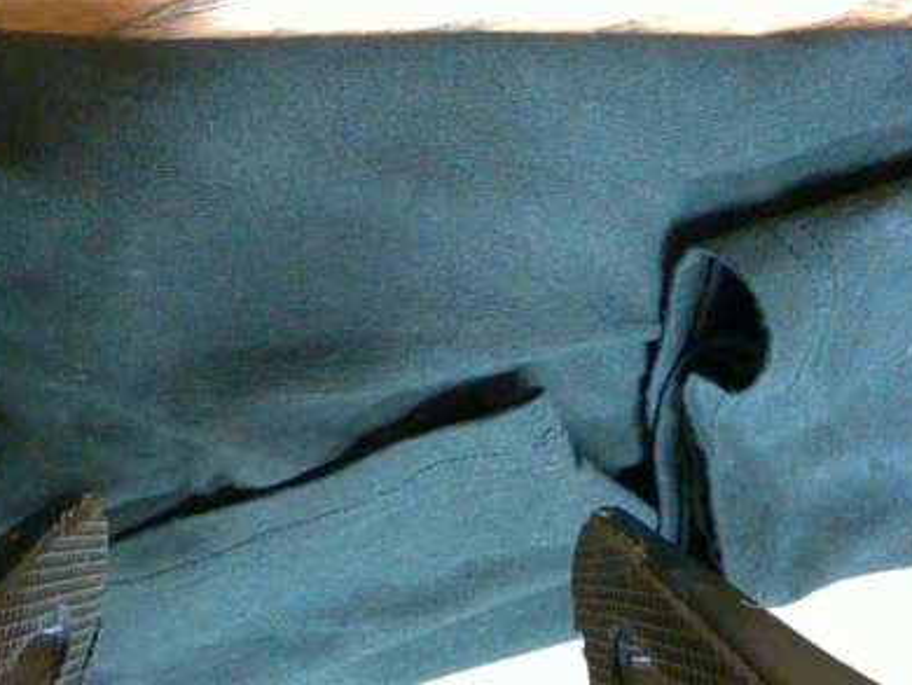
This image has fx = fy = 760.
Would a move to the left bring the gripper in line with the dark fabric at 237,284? Yes.
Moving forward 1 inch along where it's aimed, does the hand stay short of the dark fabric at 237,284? Yes.
